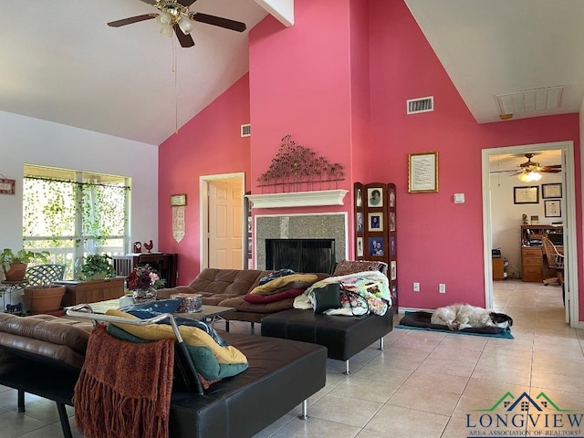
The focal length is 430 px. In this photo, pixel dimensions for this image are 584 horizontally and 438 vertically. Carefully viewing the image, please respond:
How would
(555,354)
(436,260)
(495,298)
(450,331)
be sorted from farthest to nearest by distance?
(495,298), (436,260), (450,331), (555,354)

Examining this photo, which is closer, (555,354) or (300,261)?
(555,354)

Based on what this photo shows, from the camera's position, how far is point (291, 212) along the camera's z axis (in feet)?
19.4

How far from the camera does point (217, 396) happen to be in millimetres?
1814

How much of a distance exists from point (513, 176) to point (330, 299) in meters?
7.77

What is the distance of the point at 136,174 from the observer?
25.1 ft

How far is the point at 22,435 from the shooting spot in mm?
2385

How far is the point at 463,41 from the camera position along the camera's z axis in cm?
315

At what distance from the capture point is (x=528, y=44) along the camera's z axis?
312 cm

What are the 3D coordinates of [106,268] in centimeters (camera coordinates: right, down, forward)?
(-239, 64, 555)

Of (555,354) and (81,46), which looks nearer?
(555,354)

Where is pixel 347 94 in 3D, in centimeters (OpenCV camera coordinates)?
(70, -159, 549)

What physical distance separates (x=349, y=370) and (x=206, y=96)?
5.44 metres

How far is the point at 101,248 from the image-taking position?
23.8ft

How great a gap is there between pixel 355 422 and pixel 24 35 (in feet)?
17.4

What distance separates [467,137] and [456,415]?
3838mm

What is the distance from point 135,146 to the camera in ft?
25.1

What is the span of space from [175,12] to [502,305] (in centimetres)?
564

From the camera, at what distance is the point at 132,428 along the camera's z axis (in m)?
1.75

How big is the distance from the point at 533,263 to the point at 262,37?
7.01m

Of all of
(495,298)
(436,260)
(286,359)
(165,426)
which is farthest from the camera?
(495,298)

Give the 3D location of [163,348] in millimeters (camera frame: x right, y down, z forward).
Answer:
(-510, 514, 1715)

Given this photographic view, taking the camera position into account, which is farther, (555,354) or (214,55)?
(214,55)
